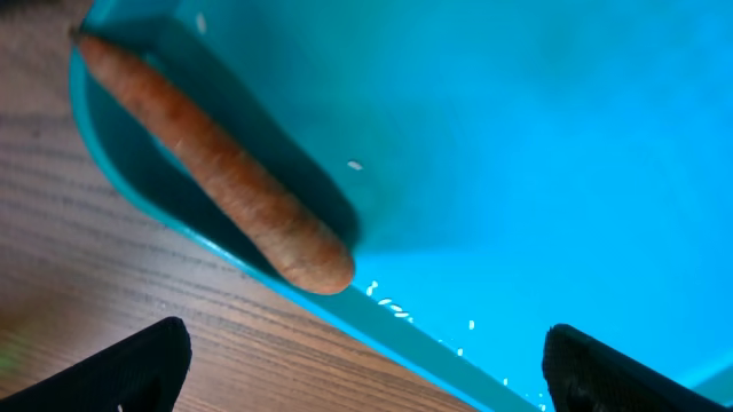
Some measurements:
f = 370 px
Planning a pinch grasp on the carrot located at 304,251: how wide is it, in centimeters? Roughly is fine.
2 centimeters
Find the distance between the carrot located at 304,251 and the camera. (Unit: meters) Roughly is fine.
0.14 meters
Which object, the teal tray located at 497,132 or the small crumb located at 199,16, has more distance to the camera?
the teal tray
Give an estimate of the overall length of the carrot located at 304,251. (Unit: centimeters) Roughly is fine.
12 centimeters
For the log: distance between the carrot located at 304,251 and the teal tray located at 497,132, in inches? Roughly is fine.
4 inches
